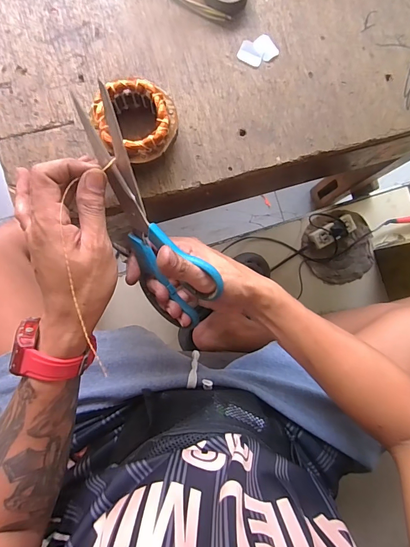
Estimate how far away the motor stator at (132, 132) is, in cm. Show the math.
Endpoints: (91, 120), (178, 120)
True span ≈ 8.0 cm
Span in pixels = 178 - 91 = 87 px
Focal length ≈ 340 px
Distance from the camera = focal length · true span / span in pixels = 340 · 8.0 / 87 = 31.3 cm
